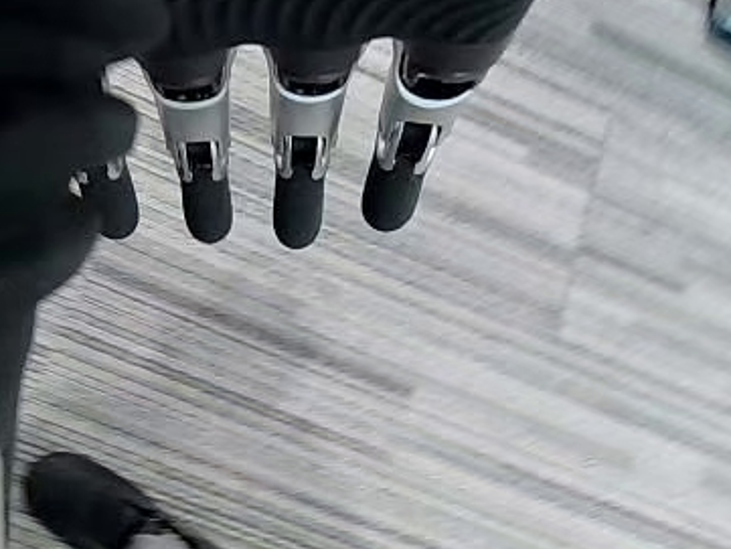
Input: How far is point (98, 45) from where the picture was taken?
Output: The camera is 6.1 centimeters from point (98, 45).
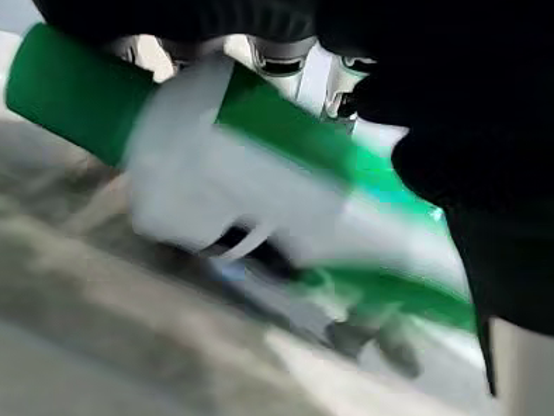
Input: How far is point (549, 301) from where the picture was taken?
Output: The camera is 7.5 centimeters from point (549, 301).
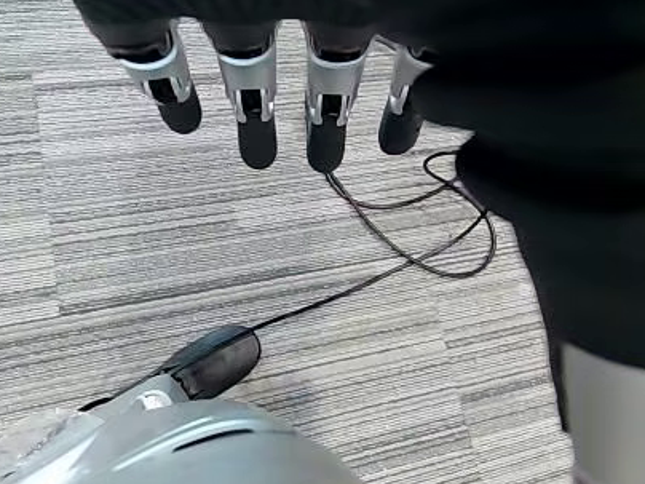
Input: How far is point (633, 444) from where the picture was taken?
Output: The camera is 7.7 centimeters from point (633, 444).
